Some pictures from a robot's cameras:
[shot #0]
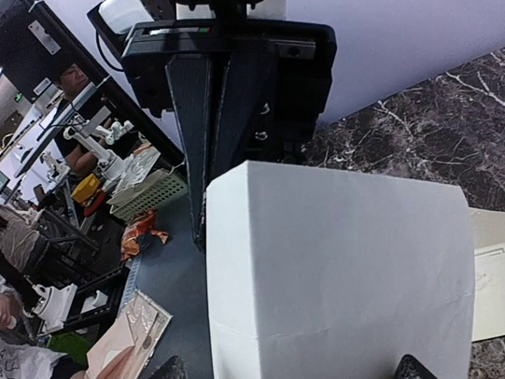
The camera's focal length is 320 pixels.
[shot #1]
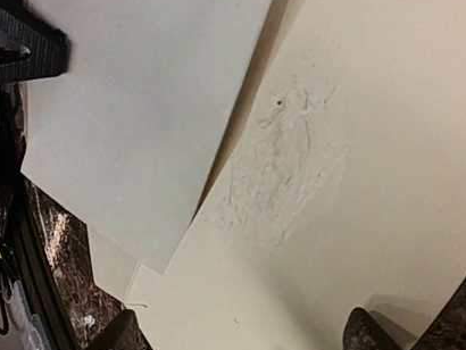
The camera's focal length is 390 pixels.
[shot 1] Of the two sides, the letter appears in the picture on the left.
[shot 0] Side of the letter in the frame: right.
